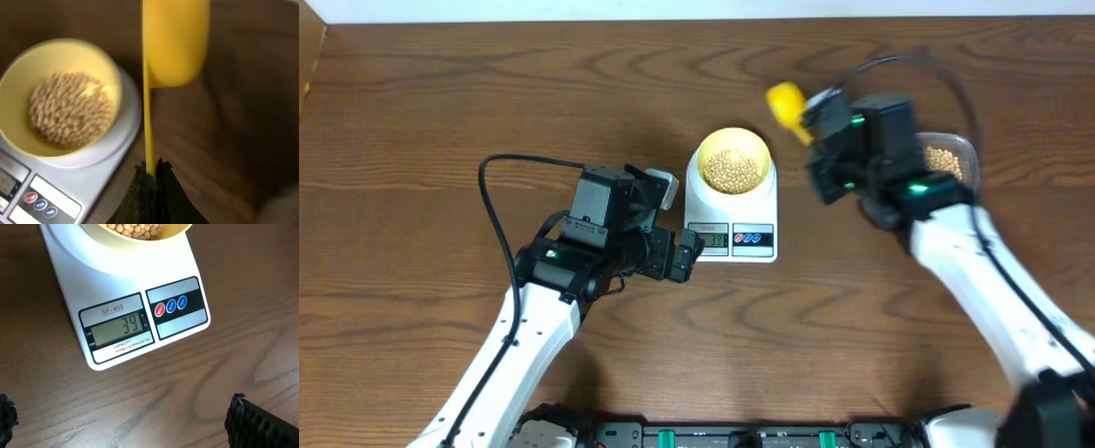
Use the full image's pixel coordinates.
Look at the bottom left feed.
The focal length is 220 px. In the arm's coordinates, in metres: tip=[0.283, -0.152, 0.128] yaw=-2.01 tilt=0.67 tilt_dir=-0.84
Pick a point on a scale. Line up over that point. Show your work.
Scale: pixel (127, 312)
Spot straight below the gripper: (82, 385)
Error right in the picture: about 0.040 m
Error up in the picture: about 0.073 m
Picture right, in the arm's axes = (cos(yaw), sin(yaw)) = (cos(-2.01), sin(-2.01)) = (-0.425, -0.905)
Picture up, in the arm's axes = (-sin(yaw), cos(yaw)) = (0.905, -0.425)
Move = error right * picture right + error up * picture up = 0.040 * (-0.425, -0.905) + 0.073 * (0.905, -0.425) = (0.049, -0.067) m
Goal = tip + move = (0.283, -0.152) + (0.049, -0.067) = (0.332, -0.219) m
Length of the move = sqrt(0.049^2 + (-0.067)^2) = 0.083 m
Lined up before the move (within 0.02 m)? 0.083 >= 0.02, so no
